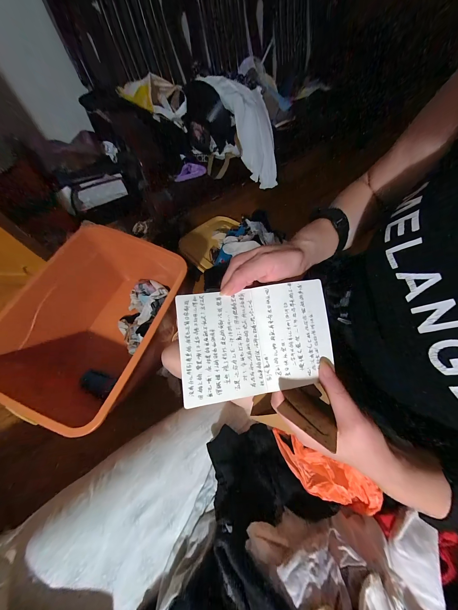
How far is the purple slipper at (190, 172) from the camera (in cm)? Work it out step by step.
Edges: (174, 179), (206, 170)
Actual size across the view ≈ 15.9 cm
Size in the image = √((206 - 174)² + (179 - 170)²) = 33 px
Focal length ≈ 210 px
Depth = focal length · actual size / size in the image = 210 · 15.9 / 33 = 101.2 cm
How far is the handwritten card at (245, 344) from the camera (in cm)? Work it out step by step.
Edges: (180, 353), (329, 334)
Actual size across the view ≈ 16.5 cm
Size in the image = √((329 - 180)² + (353 - 334)²) = 150 px
Depth = focal length · actual size / size in the image = 210 · 16.5 / 150 = 23.1 cm
